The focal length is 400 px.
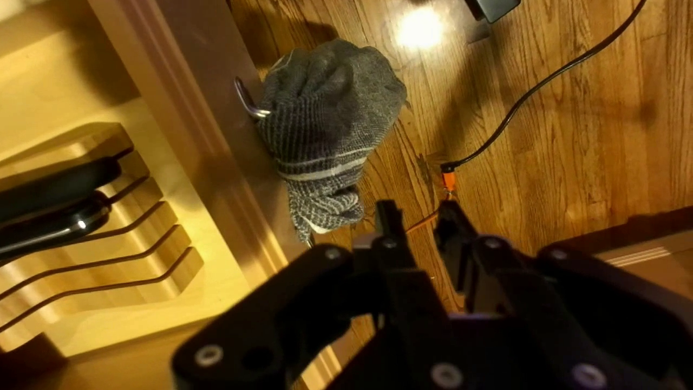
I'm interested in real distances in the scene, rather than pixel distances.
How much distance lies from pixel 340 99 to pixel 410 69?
2.632 ft

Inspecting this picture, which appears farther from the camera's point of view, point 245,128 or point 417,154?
point 417,154

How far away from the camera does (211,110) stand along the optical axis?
0.195 meters

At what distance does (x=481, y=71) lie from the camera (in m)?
1.025

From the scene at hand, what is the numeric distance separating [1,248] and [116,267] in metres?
0.069

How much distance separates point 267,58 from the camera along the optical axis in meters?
1.019

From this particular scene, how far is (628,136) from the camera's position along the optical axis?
108.2cm

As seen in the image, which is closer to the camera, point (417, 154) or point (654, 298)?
point (654, 298)

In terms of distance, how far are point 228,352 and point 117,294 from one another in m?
0.284

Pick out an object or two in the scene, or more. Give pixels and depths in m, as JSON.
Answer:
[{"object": "curved metal handle", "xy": [246, 102], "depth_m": 0.241}, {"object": "black-handled knives", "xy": [60, 185], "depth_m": 0.250}]

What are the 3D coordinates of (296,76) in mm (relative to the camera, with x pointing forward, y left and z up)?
(315, 42, 95)

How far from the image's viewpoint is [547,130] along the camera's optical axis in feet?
3.559

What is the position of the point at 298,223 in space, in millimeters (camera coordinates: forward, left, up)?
(257, 33, -18)

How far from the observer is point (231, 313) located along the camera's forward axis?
94 mm

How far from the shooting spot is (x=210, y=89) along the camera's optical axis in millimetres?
201

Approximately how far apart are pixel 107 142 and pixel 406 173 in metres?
0.941

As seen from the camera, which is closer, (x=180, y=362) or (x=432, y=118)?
(x=180, y=362)

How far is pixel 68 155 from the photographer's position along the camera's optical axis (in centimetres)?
26.0
